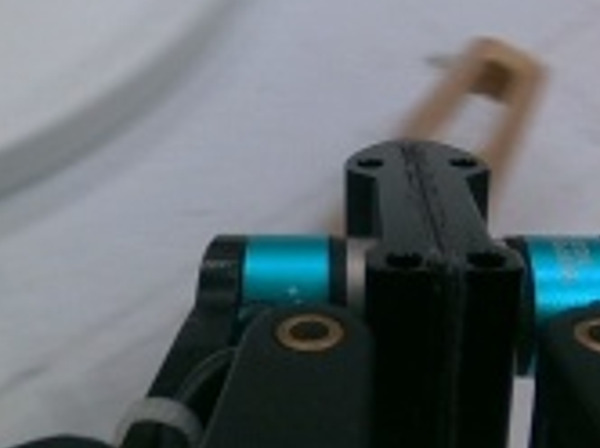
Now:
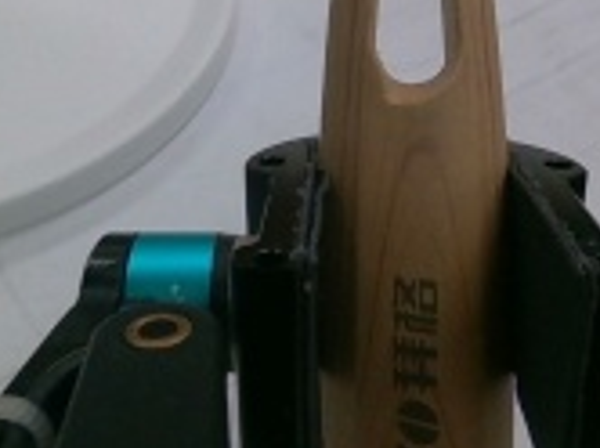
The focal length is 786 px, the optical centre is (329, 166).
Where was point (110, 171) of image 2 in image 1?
[113, 115]
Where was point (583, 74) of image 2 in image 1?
out of view
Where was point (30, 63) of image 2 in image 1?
out of view
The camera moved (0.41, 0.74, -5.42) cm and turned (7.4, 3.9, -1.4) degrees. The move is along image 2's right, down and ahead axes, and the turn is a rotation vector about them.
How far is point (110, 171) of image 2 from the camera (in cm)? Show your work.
Match in image 1: (113, 115)
Lens distortion: small
With the camera's turn undone = (113, 115) rotated by (-7.4, -3.9, 1.4) degrees = (54, 211)
Parallax in x = 54 - 110 = -56 px
Pixels from centre = 54 - 329 = -275 px
Depth = (focal length × move right - pixels from centre × move ahead) / parallax = (786 × 0.41 - (-275) × (-5.42)) / (-56) = (322.26 - 1490.5) / (-56) = -1168.24 / (-56) = 20.9 cm
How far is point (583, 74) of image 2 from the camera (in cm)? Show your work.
Match in image 1: out of view, so can't triangulate
Estimated depth ≈ 27.2 cm
